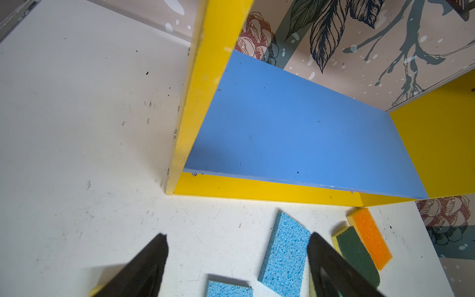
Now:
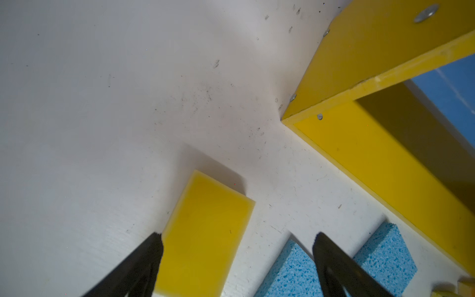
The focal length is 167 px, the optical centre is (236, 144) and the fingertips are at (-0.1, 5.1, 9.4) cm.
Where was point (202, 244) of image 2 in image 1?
out of view
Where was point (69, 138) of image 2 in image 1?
out of view
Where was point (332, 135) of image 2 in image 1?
[209, 181]
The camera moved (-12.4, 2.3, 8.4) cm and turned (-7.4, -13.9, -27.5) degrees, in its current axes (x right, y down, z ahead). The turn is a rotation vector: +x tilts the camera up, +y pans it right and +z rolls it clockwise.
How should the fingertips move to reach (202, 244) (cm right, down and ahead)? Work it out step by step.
Match in image 1: out of view, so can't triangulate
Estimated depth ≈ 15.0 cm
Right of the camera ≈ -3.0 cm
Down from the camera ≈ 8.4 cm
Offset = (right, down, depth) − fingertips = (-3.0, 8.4, 15.0) − (-0.1, 5.1, 9.4) = (-2.9, 3.3, 5.6) cm
Between the fingers? no
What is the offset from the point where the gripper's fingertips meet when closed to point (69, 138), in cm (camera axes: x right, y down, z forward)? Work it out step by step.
Match in image 1: out of view, so can't triangulate
Estimated depth ≈ 15.5 cm
Right of the camera = (x − centre x) × depth ÷ focal length = (69 − 236) × 15.5 ÷ 167 = -15.5 cm
Down from the camera = (y − centre y) × depth ÷ focal length = (138 − 144) × 15.5 ÷ 167 = -0.6 cm
Offset = (right, down, depth) − fingertips = (-15.5, -0.6, 15.5) − (-0.1, 5.1, 9.4) = (-15.4, -5.7, 6.1) cm
Between the fingers? no
